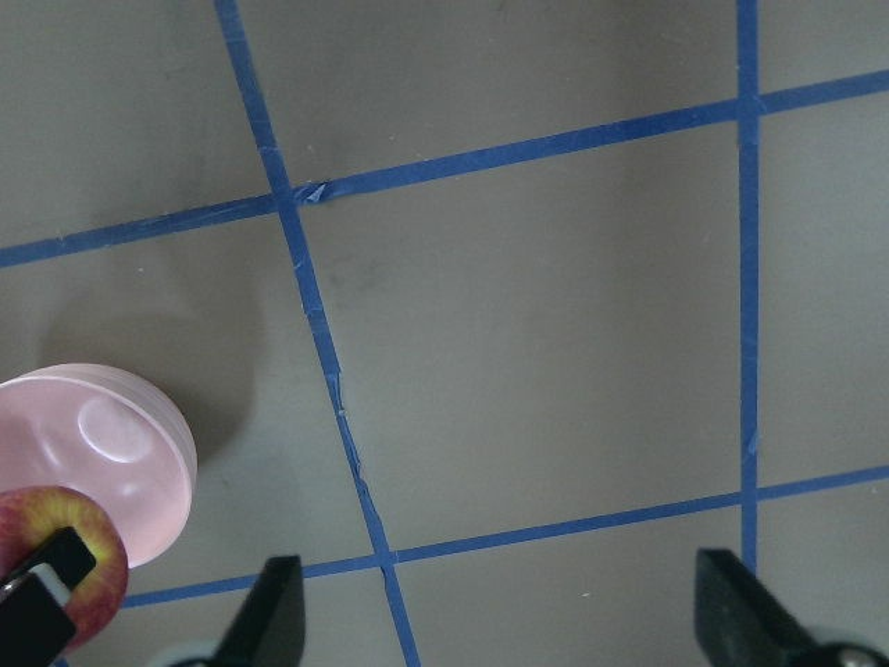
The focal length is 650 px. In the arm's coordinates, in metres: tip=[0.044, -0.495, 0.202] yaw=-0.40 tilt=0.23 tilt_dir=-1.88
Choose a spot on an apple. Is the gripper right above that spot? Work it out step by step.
Apple: pixel (35, 513)
Going straight down, the gripper lands at: (463, 323)
Error right in the image: about -0.177 m
Error up in the image: about -0.039 m
Image right, in the arm's axes = (cos(yaw), sin(yaw)) = (cos(-0.40), sin(-0.40)) = (0.921, -0.389)
Image up, in the arm's axes = (-sin(yaw), cos(yaw)) = (0.389, 0.921)
Move = error right * image right + error up * image up = -0.177 * (0.921, -0.389) + (-0.039) * (0.389, 0.921) = (-0.178, 0.033) m
New position = tip + move = (0.044, -0.495) + (-0.178, 0.033) = (-0.134, -0.462) m
Length of the move = sqrt((-0.178)^2 + 0.033^2) = 0.181 m
Lined up (within 0.02 m)? 0.181 >= 0.02, so no
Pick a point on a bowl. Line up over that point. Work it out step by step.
Bowl: pixel (93, 430)
Going straight down, the gripper lands at: (463, 323)
Error right in the image: about -0.214 m
Error up in the image: about -0.060 m
Image right, in the arm's axes = (cos(yaw), sin(yaw)) = (cos(-0.40), sin(-0.40)) = (0.921, -0.389)
Image up, in the arm's axes = (-sin(yaw), cos(yaw)) = (0.389, 0.921)
Move = error right * image right + error up * image up = -0.214 * (0.921, -0.389) + (-0.060) * (0.389, 0.921) = (-0.220, 0.028) m
New position = tip + move = (0.044, -0.495) + (-0.220, 0.028) = (-0.176, -0.467) m
Length of the move = sqrt((-0.220)^2 + 0.028^2) = 0.222 m
Lined up before the move (within 0.02 m)? 0.222 >= 0.02, so no
